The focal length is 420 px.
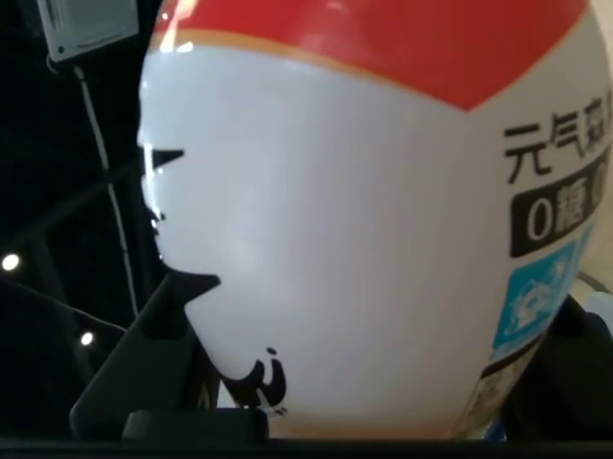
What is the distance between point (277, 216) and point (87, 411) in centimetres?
4.5

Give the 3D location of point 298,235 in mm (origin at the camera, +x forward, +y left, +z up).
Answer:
(57, 1, -1)

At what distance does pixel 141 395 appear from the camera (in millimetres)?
71

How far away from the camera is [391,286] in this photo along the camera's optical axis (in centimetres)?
5.8

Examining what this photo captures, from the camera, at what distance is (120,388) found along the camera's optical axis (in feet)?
0.236

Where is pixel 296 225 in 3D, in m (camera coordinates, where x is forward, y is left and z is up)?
(0.057, 0.001, 0.000)

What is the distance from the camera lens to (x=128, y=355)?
7.8 cm

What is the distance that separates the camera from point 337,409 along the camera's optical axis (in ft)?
0.223

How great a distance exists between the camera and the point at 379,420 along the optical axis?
0.224ft

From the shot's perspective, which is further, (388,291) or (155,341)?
(155,341)

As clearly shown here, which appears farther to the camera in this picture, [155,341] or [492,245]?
[155,341]

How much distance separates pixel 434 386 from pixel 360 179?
3.6 centimetres

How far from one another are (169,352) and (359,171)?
5.1cm

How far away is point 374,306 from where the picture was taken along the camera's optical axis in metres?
0.059

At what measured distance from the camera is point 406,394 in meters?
0.066

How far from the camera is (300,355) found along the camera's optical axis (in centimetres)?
6.5

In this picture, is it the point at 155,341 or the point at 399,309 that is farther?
the point at 155,341

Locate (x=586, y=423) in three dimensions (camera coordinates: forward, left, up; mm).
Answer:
(64, -44, -30)
